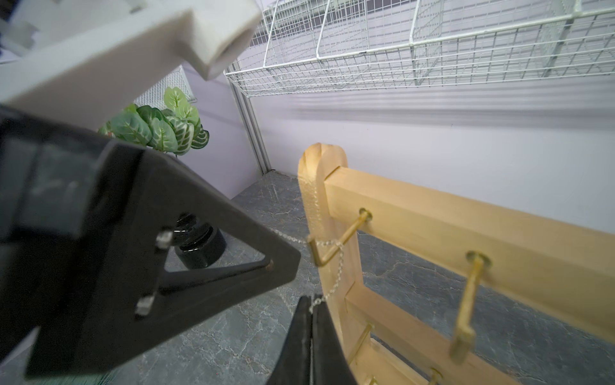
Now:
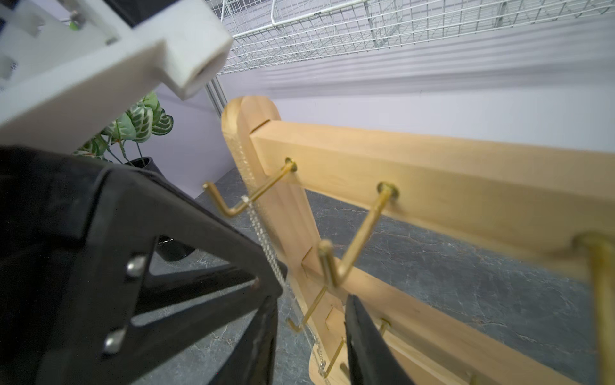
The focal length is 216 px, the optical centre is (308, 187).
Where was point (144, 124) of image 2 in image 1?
[185, 138]
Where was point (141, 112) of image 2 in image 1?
[184, 127]
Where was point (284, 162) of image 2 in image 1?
[358, 211]
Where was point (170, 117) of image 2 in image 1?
[206, 132]
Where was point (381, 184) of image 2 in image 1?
[472, 252]
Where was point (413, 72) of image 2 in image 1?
[446, 106]
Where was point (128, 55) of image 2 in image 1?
moved
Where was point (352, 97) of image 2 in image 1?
[380, 124]
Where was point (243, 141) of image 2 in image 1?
[319, 186]
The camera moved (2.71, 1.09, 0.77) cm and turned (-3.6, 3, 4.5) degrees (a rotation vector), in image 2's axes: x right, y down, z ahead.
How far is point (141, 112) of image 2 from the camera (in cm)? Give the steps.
In image 1: (184, 127)
Lens distortion: small
Without the rotation = (184, 127) rotated by (3.6, -3, -4.5) degrees = (161, 121)
Disparity in x = 161 − 141 = 20 px
Pixels from centre = 161 − 308 = -147 px
Depth = (focal length × move right − pixels from centre × move ahead) ÷ disparity = (216 × 2.71 − (-147) × 0.77) ÷ 20 = (585.36 − (-113.19)) ÷ 20 = 698.55 ÷ 20 = 34.9 cm
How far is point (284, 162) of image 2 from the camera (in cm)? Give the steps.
In image 1: (358, 211)
Lens distortion: small
Without the rotation = (358, 211) rotated by (3.6, -3, -4.5) degrees = (347, 194)
Disparity in x = 347 − 284 = 63 px
Pixels from centre = 347 − 308 = 39 px
Depth = (focal length × move right − pixels from centre × move ahead) ÷ disparity = (216 × 2.71 − 39 × 0.77) ÷ 63 = (585.36 − 30.03) ÷ 63 = 555.33 ÷ 63 = 8.8 cm
